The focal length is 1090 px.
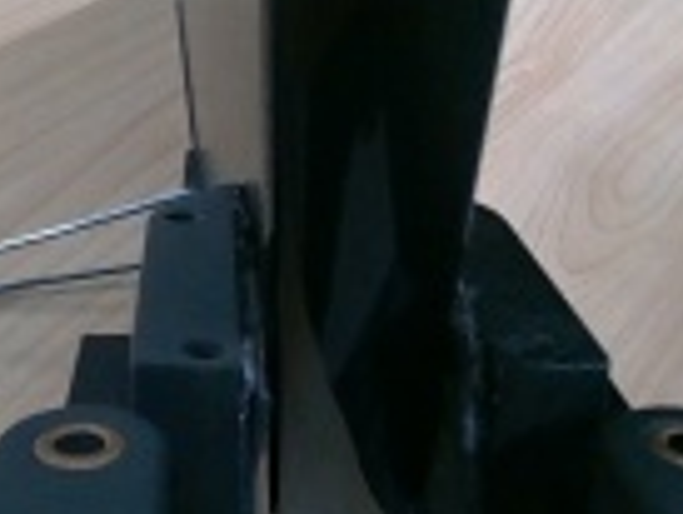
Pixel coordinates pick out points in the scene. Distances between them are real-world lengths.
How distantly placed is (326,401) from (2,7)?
0.951ft

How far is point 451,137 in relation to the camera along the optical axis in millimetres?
73

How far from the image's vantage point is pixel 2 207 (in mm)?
285

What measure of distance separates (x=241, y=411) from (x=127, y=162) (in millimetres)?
243

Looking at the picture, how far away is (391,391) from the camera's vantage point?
87 mm

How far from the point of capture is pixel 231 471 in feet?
0.268

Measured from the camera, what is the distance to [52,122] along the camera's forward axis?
1.028 ft

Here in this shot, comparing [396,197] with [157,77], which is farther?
[157,77]

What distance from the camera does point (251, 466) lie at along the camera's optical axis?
0.276 ft

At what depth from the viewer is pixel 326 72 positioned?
2.77 inches

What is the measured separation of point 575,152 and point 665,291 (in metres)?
0.064

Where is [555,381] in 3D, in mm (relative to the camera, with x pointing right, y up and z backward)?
(15, -9, -81)

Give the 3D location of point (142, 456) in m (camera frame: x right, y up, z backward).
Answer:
(-0.014, -0.014, -0.073)

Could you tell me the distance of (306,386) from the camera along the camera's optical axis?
87 millimetres

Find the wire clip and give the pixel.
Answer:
(37, 252)
